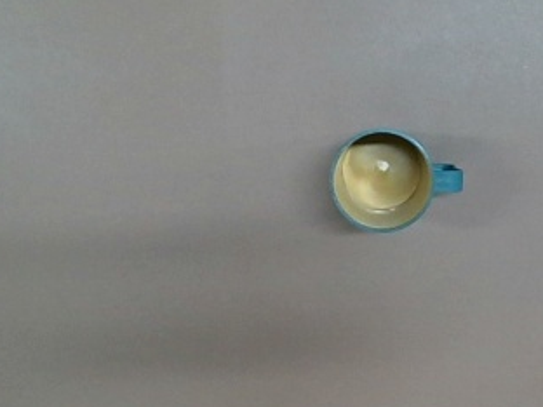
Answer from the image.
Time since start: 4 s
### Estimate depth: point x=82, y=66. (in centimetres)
65.2 cm

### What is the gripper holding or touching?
Nothing that can be seen

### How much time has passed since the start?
4 seconds

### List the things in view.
A blue mug with a cream-coloured inside sits on a plain grey surface.

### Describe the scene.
The camera looks down on a plain grey surface with soft shadows across it. A blue mug with a pale yellowish inside stands right of centre, its handle pointing to the right. The rest of the surface is bare.

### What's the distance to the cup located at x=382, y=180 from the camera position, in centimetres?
61.3 cm

